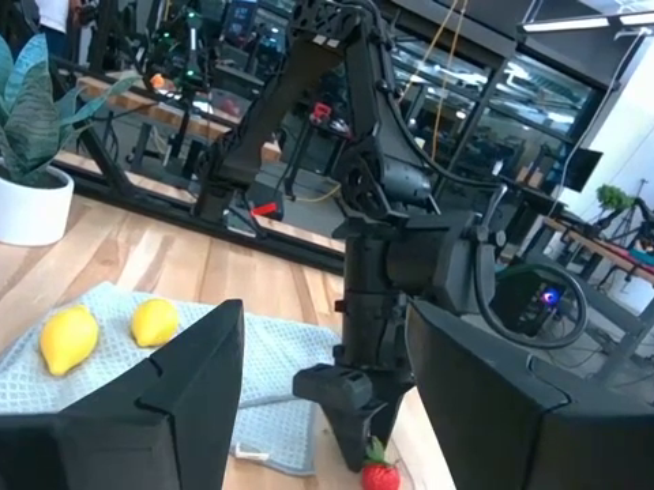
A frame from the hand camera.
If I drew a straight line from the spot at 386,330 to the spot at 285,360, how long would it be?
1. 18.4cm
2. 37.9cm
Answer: 1.
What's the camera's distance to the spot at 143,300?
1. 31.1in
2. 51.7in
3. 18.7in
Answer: 3.
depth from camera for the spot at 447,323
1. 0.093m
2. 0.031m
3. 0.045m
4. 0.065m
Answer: 1.
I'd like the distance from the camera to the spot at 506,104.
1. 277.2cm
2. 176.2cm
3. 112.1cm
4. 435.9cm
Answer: 4.
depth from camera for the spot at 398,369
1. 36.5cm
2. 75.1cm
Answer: 1.
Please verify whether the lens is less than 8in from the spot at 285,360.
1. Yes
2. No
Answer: 2.
